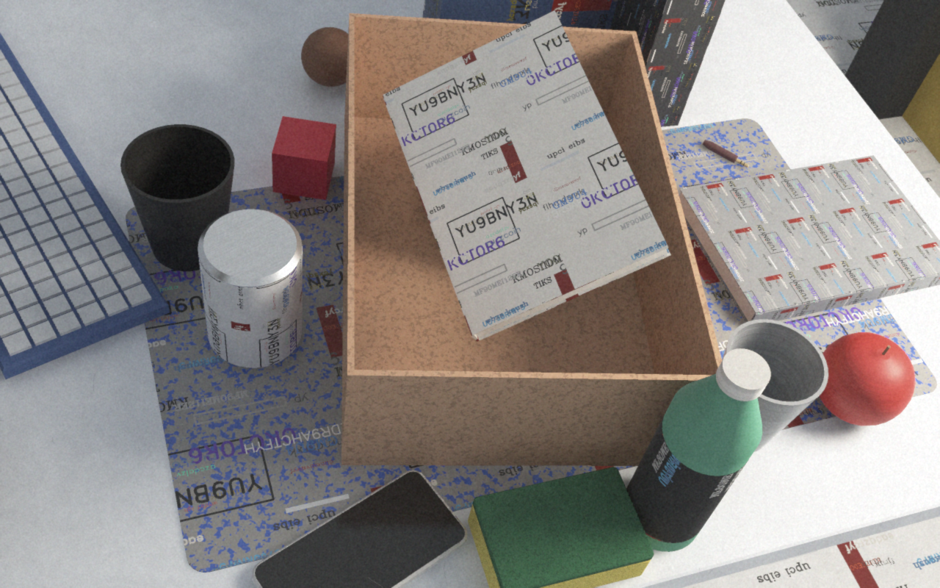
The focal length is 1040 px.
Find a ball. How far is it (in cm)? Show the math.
Location: (326, 56)
Opposite edges: (322, 84), (325, 27)
Size in pixels = √((325 - 322)² + (84 - 27)²) = 57 px
Actual size ≈ 5.4 cm
Depth = focal length · actual size / size in pixels = 1040 · 5.4 / 57 = 98.5 cm
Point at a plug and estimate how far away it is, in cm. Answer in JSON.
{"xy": [723, 153], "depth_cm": 103.3}
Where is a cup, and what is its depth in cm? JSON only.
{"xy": [178, 176], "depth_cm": 86.5}
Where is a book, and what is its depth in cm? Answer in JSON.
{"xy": [812, 238], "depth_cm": 95.6}
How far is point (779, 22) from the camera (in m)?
1.197
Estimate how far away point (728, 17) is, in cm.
119.0
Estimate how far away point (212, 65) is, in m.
1.028
